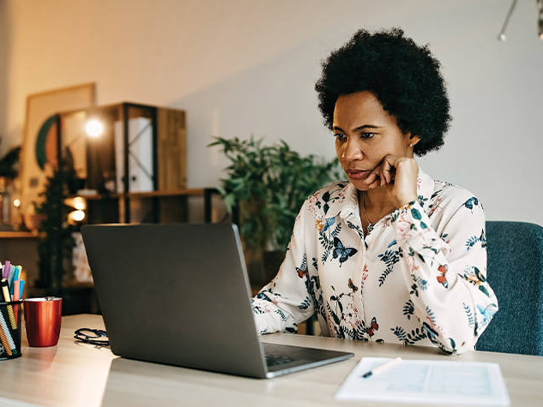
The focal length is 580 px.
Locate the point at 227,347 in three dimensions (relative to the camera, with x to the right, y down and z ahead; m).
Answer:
(-0.06, 0.21, 0.86)

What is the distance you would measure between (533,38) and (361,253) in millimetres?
1267

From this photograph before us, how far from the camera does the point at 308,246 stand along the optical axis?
1546 millimetres

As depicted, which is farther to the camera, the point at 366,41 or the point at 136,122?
the point at 136,122

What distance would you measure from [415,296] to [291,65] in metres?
1.87

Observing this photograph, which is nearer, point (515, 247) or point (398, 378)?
point (398, 378)

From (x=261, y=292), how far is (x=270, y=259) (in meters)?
0.95

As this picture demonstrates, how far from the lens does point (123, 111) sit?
117 inches

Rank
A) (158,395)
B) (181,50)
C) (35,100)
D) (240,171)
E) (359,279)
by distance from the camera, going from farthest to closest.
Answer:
(35,100) > (181,50) > (240,171) > (359,279) > (158,395)

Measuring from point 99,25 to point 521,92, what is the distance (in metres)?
2.54

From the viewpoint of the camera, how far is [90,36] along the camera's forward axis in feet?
11.9

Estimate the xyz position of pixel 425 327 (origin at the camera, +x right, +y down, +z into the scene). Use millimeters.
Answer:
(291, 234, 1101)

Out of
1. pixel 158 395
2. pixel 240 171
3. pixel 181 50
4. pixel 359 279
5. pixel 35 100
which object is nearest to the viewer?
pixel 158 395

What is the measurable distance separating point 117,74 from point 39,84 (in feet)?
2.64

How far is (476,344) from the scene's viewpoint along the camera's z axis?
1.44 meters

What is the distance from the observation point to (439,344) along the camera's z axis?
1058 millimetres

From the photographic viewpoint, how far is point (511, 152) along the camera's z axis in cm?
218

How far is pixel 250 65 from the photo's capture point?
294 centimetres

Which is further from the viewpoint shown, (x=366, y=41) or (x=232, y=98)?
(x=232, y=98)

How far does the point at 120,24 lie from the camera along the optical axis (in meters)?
3.48

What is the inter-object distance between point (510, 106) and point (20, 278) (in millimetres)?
1814

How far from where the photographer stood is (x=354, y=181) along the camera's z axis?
143cm

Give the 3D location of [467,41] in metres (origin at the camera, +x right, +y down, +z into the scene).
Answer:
(0.76, -0.63, 2.28)
